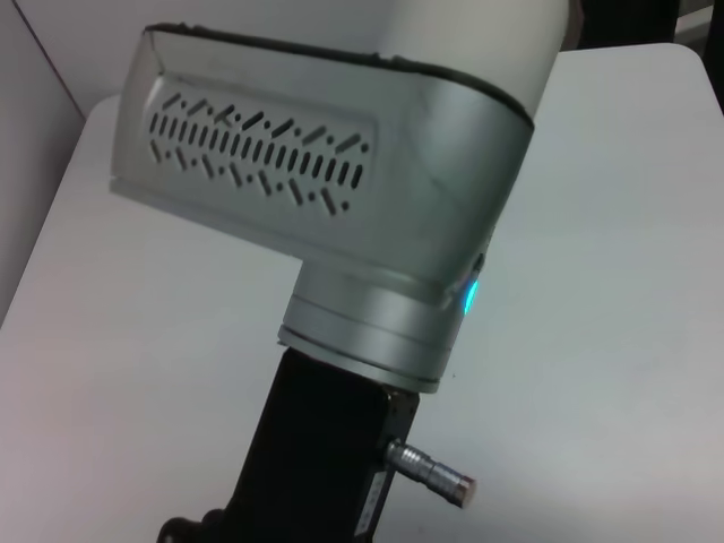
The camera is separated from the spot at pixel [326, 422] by 9.2 inches.
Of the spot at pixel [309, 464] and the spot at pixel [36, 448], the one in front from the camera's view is the spot at pixel [309, 464].
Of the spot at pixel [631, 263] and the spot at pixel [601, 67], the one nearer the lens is the spot at pixel [631, 263].
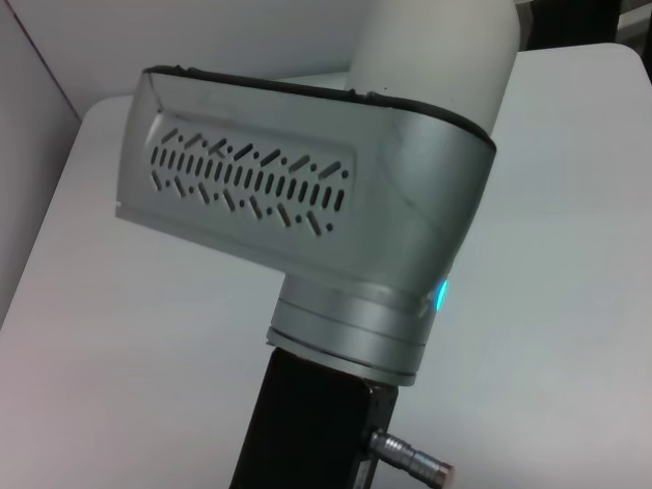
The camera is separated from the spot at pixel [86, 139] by 31.4 inches.
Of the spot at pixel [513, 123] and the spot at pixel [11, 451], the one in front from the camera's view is the spot at pixel [11, 451].
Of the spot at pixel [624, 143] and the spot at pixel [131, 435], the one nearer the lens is the spot at pixel [131, 435].
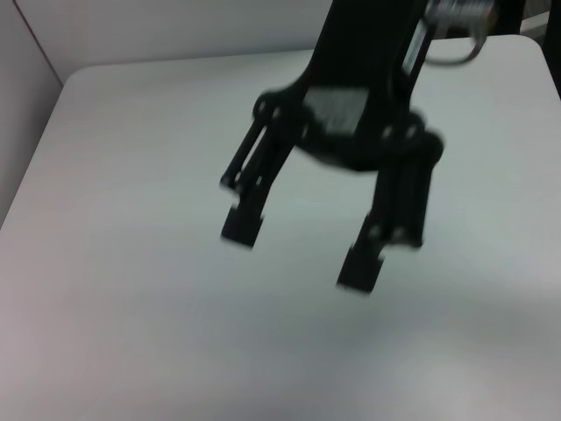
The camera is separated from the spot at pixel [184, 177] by 25.7 inches.
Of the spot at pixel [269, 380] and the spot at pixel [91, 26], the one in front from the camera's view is the spot at pixel [269, 380].
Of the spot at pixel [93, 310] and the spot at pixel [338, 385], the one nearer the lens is the spot at pixel [338, 385].
